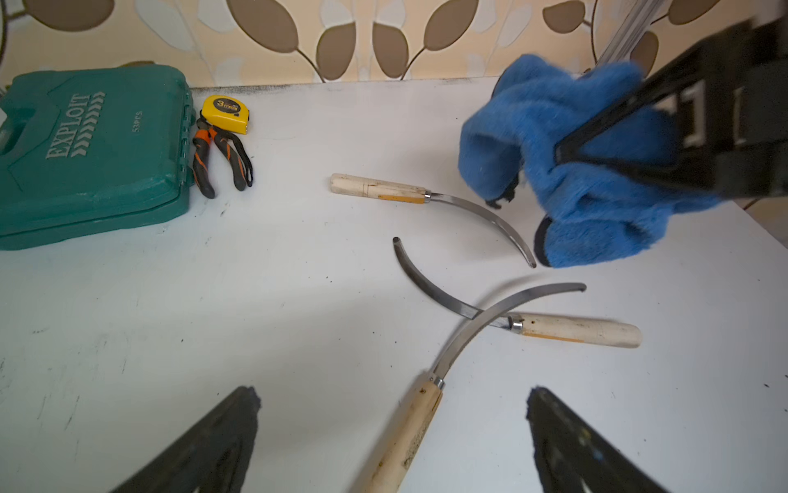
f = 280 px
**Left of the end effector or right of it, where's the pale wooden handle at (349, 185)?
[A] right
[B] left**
B

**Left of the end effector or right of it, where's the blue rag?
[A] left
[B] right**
B

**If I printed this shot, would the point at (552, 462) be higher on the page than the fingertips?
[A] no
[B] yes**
A

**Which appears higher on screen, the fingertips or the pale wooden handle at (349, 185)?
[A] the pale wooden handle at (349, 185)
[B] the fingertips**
A

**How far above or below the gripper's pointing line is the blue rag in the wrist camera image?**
up by 0.016 m

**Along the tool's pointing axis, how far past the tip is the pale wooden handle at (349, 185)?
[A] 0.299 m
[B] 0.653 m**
A

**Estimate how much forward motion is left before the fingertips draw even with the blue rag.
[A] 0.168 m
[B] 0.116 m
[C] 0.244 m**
B

